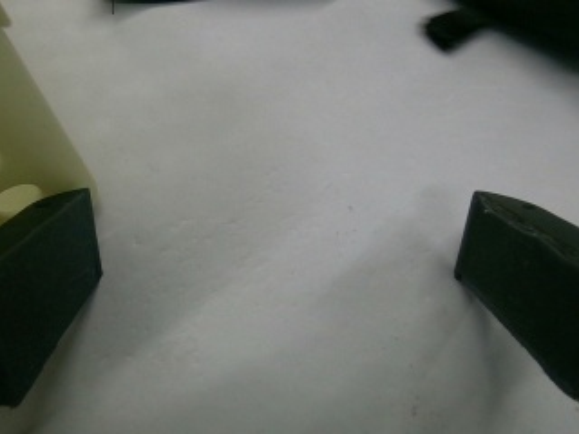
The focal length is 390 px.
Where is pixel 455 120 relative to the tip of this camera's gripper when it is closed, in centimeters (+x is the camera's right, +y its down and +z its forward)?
(5.1, -3.2, 1.2)

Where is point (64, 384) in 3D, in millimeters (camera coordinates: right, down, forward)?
(-50, 37, 82)

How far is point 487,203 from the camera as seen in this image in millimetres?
83

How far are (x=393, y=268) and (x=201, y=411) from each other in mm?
57

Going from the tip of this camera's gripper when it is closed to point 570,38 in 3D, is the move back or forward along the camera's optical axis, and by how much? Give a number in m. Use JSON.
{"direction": "forward", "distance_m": 0.029}

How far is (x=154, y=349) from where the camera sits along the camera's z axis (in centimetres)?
8.8

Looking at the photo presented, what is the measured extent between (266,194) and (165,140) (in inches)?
1.34

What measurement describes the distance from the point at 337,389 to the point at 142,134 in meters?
0.086

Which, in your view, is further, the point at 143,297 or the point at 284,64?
the point at 284,64

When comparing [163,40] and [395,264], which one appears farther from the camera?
[163,40]

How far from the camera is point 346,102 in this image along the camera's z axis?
12.3 centimetres

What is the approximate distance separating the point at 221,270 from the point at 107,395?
3.8 cm

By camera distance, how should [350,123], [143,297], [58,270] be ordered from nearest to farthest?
[58,270] → [143,297] → [350,123]

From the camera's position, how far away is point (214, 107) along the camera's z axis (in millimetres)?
118

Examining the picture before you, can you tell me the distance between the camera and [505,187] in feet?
0.382

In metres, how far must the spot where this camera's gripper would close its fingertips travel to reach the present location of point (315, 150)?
0.023

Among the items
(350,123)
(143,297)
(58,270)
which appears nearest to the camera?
(58,270)

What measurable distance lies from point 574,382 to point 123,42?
0.470ft

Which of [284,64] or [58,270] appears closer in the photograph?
[58,270]

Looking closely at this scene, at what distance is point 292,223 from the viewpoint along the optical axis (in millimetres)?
105

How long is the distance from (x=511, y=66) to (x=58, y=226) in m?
0.144

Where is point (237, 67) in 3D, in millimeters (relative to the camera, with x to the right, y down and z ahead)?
(-17, -48, 125)

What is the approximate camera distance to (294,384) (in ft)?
0.290

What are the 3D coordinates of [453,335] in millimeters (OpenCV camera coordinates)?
(39, 28, 97)

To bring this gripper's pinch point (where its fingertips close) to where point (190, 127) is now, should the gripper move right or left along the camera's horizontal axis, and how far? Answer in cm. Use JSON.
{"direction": "left", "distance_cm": 2.9}

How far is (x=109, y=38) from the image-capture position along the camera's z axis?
12.5 centimetres

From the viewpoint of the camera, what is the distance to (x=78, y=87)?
0.381ft
